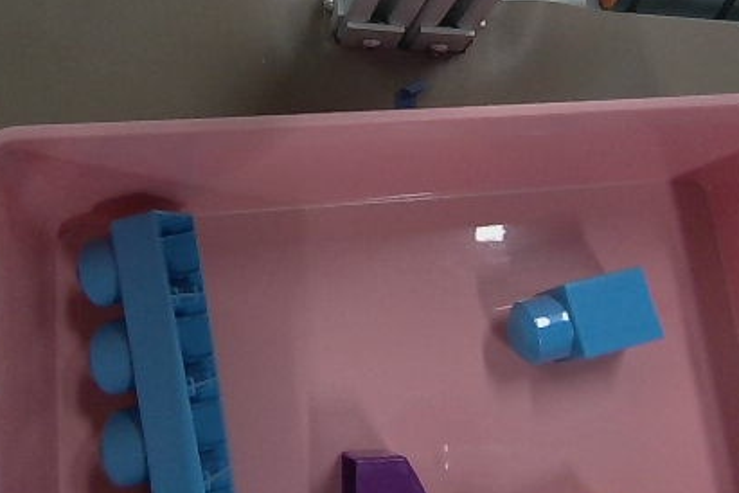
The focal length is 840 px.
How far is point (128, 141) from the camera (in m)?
0.263
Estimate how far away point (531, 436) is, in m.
0.359
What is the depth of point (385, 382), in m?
0.352
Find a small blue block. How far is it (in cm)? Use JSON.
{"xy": [596, 315], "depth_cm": 34.6}
